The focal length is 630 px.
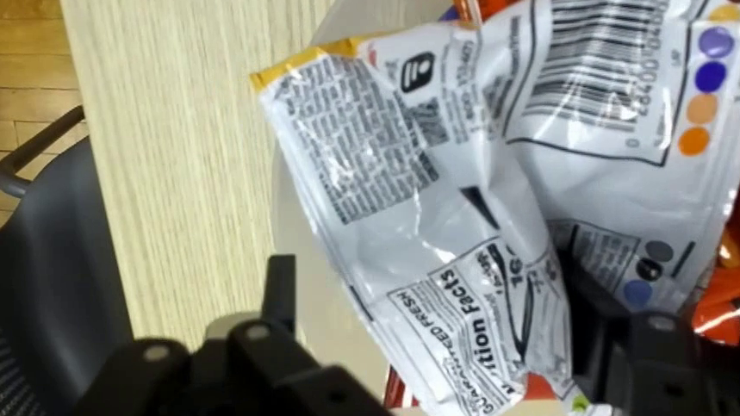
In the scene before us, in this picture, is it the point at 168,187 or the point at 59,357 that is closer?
the point at 168,187

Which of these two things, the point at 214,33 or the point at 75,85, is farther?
the point at 75,85

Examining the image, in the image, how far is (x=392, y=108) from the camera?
5.77 inches

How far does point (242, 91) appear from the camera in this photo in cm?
27.0

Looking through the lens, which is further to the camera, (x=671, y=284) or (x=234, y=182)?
(x=234, y=182)

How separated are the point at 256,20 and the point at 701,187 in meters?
0.18

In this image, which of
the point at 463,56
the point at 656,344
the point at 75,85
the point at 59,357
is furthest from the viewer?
the point at 75,85

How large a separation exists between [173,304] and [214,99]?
0.355ft

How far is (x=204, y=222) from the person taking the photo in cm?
29.3

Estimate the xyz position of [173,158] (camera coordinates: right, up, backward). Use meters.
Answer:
(-0.091, 0.023, -0.284)

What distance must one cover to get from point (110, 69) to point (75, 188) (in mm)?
395

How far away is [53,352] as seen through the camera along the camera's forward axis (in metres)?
0.66

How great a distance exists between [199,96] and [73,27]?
2.53 inches

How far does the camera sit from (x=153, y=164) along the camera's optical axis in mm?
286

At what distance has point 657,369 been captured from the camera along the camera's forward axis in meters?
0.10

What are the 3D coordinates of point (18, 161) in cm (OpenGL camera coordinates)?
(-41.8, 5.6, -71.0)

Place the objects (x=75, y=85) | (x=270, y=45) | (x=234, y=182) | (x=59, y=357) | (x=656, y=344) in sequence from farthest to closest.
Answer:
(x=75, y=85) > (x=59, y=357) > (x=234, y=182) > (x=270, y=45) > (x=656, y=344)

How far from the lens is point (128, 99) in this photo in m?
0.28

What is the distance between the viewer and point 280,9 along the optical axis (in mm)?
257

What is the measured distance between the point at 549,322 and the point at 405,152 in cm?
5.0

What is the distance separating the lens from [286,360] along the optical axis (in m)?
0.11

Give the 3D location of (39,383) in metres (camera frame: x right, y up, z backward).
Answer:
(-0.353, -0.188, -0.637)

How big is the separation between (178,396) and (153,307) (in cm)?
21.8
